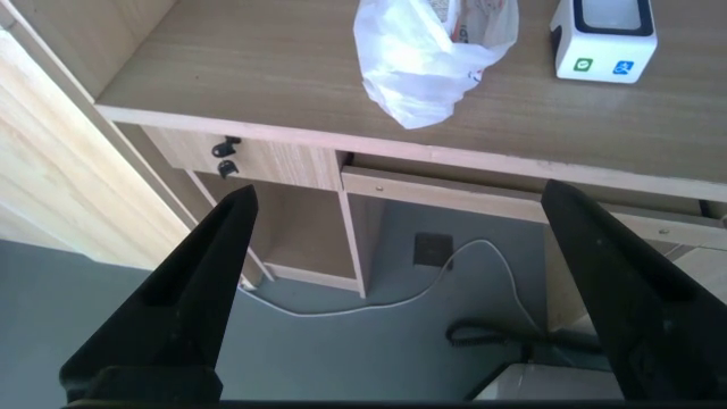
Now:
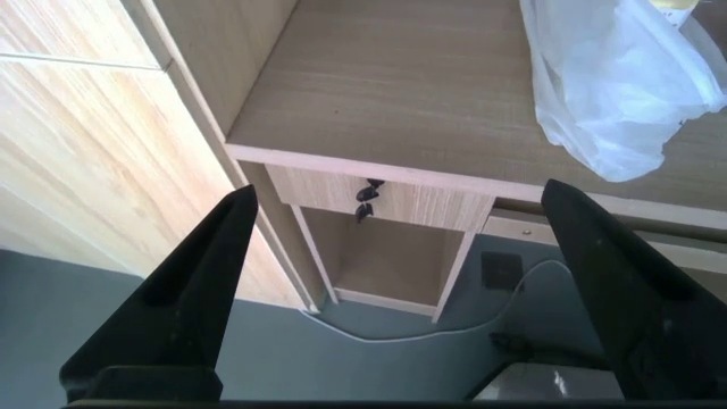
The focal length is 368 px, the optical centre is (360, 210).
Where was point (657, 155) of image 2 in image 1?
[442, 103]
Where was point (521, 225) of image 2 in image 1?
[373, 181]
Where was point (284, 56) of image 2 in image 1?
[165, 32]
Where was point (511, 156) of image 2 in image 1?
[337, 111]
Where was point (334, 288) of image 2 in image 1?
[264, 262]
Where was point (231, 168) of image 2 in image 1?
[109, 130]
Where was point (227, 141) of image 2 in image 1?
[96, 102]
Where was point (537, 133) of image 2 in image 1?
[363, 92]
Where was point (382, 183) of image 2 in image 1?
[239, 140]
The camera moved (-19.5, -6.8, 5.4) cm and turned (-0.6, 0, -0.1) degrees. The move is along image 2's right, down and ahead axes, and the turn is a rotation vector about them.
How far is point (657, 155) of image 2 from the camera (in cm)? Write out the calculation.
Match in image 1: (442, 103)
Lens distortion: small
Without the rotation = (442, 103) rotated by (0.6, 0, 0.1) degrees = (442, 99)
Shift in x = 442 - 657 = -215 px
Pixels from centre = 442 - 360 = 82 px
Depth = (focal length × move right - pixels from centre × move ahead) / shift = (368 × (-19.5) - 82 × 5.4) / (-215) = (-7176 - 442.8) / (-215) = -7618.8 / (-215) = 35.4 cm
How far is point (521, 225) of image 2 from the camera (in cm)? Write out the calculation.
Match in image 1: (373, 181)
Lens distortion: small
Without the rotation = (373, 181) rotated by (0.6, 0, 0.1) degrees = (373, 177)
Shift in x = 373 - 521 = -148 px
Pixels from centre = 373 - 360 = 13 px
Depth = (focal length × move right - pixels from centre × move ahead) / shift = (368 × (-19.5) - 13 × 5.4) / (-148) = (-7176 - 70.2) / (-148) = -7246.2 / (-148) = 49.0 cm
